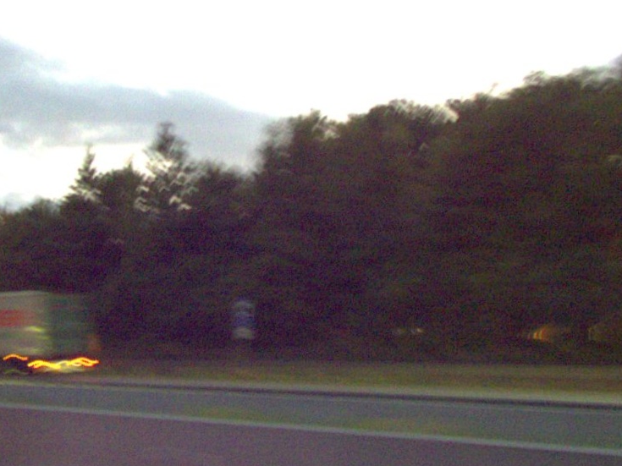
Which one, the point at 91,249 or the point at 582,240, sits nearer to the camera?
the point at 582,240

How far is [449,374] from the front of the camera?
30493 mm

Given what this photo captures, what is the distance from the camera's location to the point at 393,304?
37927 millimetres

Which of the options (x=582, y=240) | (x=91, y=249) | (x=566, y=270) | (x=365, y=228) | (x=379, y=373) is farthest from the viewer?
(x=91, y=249)

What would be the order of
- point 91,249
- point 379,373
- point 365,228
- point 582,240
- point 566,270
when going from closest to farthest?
point 379,373 < point 566,270 < point 582,240 < point 365,228 < point 91,249

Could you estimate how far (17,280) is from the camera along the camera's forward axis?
4981cm

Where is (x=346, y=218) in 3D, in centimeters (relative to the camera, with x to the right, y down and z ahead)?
(159, -64, 4188)

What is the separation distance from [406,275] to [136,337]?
642 inches

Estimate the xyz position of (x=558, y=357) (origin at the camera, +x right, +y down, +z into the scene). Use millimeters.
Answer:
(9170, 4636, 33734)

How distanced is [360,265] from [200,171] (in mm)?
15650

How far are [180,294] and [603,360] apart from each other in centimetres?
2169

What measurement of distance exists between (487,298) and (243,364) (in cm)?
1205

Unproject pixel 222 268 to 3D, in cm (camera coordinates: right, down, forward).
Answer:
(-492, 189, 4656)

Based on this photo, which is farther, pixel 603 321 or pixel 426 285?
pixel 426 285

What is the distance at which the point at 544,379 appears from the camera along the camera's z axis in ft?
107

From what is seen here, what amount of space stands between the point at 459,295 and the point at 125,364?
1835cm

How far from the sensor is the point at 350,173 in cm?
4533

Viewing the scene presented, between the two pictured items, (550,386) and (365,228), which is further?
(365,228)

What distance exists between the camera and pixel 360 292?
38.5 meters

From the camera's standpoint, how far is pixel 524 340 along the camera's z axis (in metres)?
35.4

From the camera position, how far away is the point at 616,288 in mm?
32856

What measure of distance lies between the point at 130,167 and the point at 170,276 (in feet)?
22.6

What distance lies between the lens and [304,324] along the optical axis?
40.7m
